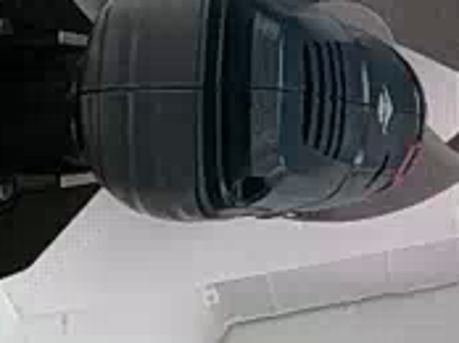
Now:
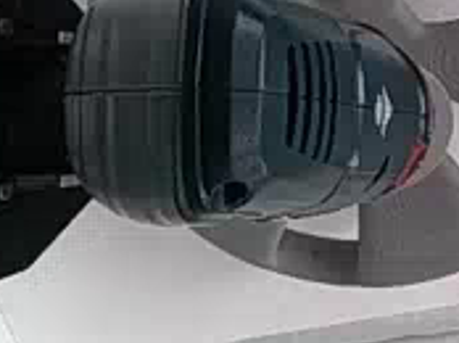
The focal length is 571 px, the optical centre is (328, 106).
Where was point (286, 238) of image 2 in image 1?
hidden
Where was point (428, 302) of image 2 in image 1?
[393, 243]
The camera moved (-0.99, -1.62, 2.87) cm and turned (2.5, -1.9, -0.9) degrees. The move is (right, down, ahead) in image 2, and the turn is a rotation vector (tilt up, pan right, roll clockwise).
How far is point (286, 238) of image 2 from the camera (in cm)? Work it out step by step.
Match in image 1: hidden, so can't triangulate
Depth by eye ~ 35.5 cm
